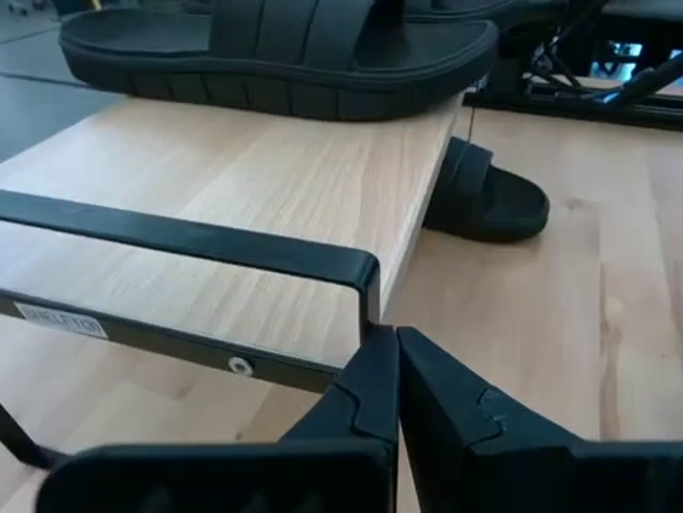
<question>Which is nearer to us in this shot, point column 549, row 349 or point column 401, row 47?</question>
<answer>point column 401, row 47</answer>
<question>Tell me: point column 209, row 66 or point column 451, row 217, which is nearer the camera?</question>
<answer>point column 209, row 66</answer>
<question>Is point column 461, row 81 nearer to the camera than point column 639, row 254, or the other way round?</question>
<answer>point column 461, row 81</answer>
<question>Guess how far point column 589, row 265 is from the lens.</question>
<answer>about 37.8 centimetres</answer>
<question>What is the direct line distance between point column 549, row 349 and point column 589, row 265?</question>
<answer>about 10.9 centimetres</answer>
